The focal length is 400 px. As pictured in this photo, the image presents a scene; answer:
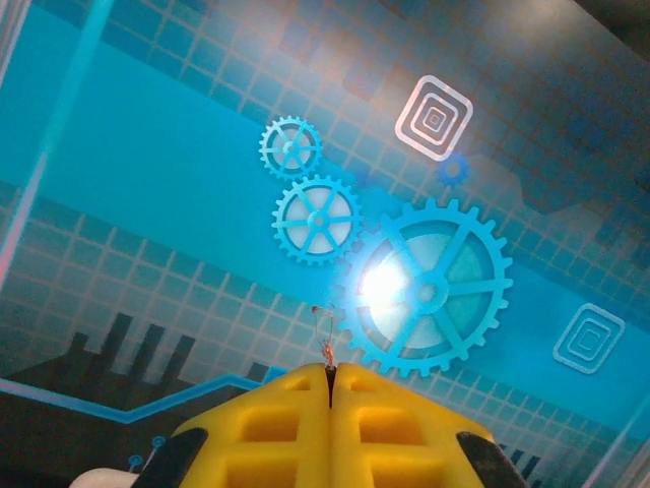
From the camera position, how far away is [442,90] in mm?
521

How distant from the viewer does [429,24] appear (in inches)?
19.45

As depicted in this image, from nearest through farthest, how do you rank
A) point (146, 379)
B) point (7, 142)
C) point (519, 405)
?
point (7, 142) → point (146, 379) → point (519, 405)

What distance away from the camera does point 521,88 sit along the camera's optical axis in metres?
0.54

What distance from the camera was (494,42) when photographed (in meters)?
0.52

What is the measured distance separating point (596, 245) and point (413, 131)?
37.2 cm

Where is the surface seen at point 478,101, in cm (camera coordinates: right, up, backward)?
(20.9, 19.3, -53.4)

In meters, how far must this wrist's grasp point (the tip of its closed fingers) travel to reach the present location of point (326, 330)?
0.49

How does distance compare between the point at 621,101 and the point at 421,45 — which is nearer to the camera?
the point at 421,45

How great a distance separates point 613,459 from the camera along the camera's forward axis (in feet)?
2.53

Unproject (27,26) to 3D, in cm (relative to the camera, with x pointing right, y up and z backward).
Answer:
(-31.0, 22.6, -41.0)

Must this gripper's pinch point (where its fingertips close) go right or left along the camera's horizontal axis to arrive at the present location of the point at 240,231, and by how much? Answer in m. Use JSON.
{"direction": "left", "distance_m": 0.112}

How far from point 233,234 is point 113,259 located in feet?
0.50

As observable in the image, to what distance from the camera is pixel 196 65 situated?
17.90 inches

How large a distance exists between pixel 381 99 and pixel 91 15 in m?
0.34

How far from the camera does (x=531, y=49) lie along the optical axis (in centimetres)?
52.7

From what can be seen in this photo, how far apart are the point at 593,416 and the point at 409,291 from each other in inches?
18.68

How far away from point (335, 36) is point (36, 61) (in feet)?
1.09

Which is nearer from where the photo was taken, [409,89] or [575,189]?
[409,89]

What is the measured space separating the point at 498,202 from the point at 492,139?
0.09m

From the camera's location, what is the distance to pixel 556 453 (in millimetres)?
739

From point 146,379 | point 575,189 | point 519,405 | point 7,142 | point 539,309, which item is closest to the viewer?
point 7,142

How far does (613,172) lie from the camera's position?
0.60 m

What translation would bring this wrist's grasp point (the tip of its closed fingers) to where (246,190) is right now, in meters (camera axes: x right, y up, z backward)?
(-0.102, 0.102, -0.412)

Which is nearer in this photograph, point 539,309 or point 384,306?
point 384,306

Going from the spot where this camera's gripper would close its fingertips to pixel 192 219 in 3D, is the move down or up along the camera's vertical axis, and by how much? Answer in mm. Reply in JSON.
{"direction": "up", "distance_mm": 65}

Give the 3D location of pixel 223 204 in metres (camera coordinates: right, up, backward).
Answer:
(-0.129, 0.049, -0.504)
